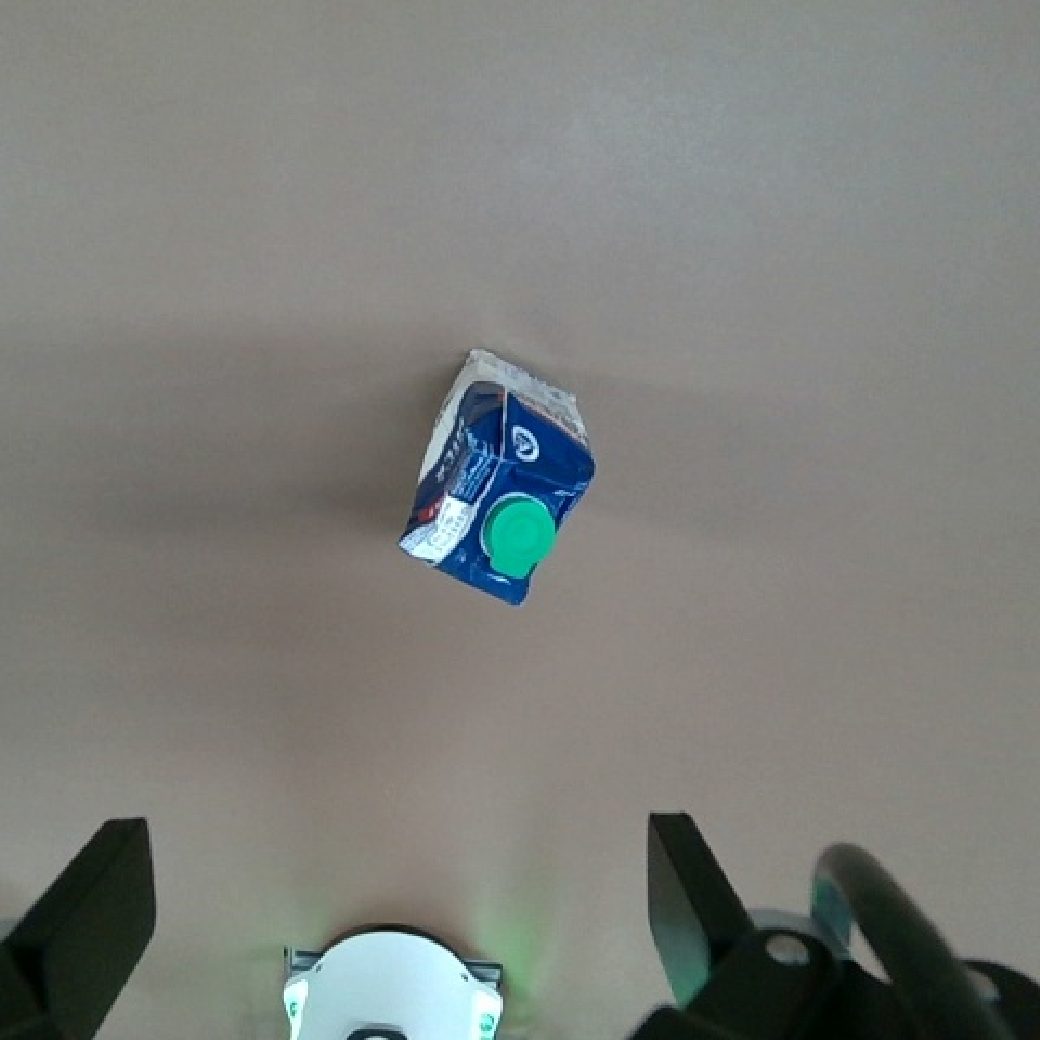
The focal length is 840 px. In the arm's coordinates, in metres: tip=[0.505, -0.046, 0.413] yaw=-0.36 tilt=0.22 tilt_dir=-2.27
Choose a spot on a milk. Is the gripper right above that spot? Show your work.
Milk: pixel (499, 475)
Spot straight below the gripper: (461, 504)
Offset right in the image ≈ 0.017 m
Offset up in the image ≈ 0.012 m
Image right, in the arm's axes = (cos(yaw), sin(yaw)) = (cos(-0.36), sin(-0.36)) = (0.936, -0.352)
Image up, in the arm's axes = (-sin(yaw), cos(yaw)) = (0.352, 0.936)
Move = offset right × image right + offset up × image up = 0.017 × (0.936, -0.352) + 0.012 × (0.352, 0.936) = (0.020, 0.005) m
Goal = tip + move = (0.505, -0.046) + (0.020, 0.005) = (0.525, -0.041) m
Distance to move = √(0.020² + 0.005²) = 0.021 m
Lined up (within 0.02 m)? 0.021 ≥ 0.02, so no
